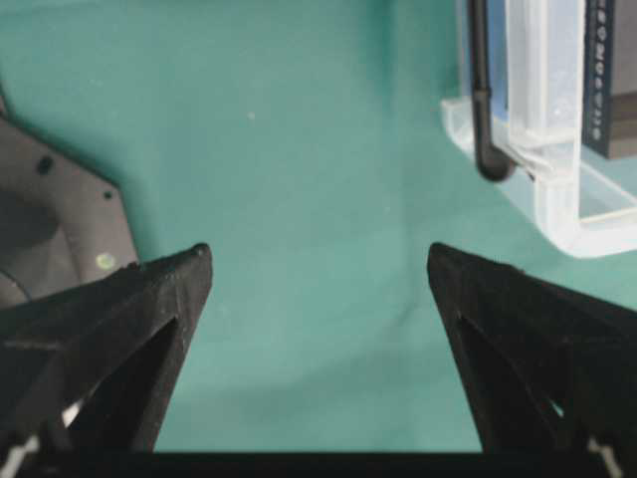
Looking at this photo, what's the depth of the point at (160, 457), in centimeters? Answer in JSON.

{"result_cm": 7.7}

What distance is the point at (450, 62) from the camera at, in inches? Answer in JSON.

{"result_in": 15.5}

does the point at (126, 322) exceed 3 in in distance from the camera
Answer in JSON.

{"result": true}

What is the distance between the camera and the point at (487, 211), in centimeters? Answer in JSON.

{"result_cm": 44.4}

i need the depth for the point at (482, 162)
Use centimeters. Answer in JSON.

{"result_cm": 32.5}

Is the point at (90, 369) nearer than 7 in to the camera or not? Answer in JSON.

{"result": true}

